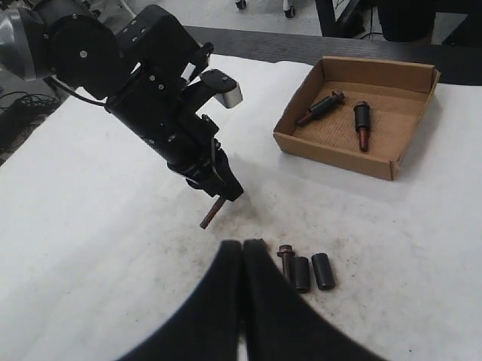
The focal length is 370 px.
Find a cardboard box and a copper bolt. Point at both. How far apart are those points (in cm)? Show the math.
Cardboard box: pixel (397, 89), depth ≈ 50.2 cm
Copper bolt: pixel (220, 202), depth ≈ 46.1 cm
Difference across the image ≈ 28.0 cm
Depth difference = 50.2 − 46.1 = 4.1 cm
Straight-line distance = √(difference across the image² + depth difference²) = √(28.0² + 4.1²) = 28.3 cm
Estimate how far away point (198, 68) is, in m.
0.382
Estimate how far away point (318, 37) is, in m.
0.632
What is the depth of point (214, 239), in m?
0.464
